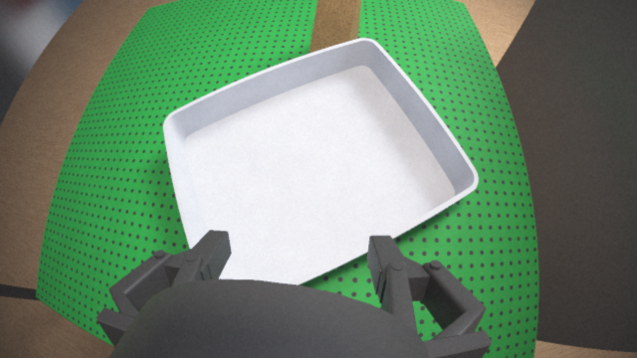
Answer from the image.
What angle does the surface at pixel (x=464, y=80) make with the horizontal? 0 deg
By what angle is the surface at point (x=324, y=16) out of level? 70 deg
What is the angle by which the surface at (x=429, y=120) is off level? 90 deg
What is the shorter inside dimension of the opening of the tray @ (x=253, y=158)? 23.5 cm
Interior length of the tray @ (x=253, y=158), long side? 29.1 cm
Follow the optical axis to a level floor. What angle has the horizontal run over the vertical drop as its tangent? 21 deg
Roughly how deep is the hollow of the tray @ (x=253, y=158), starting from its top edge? 5.1 cm
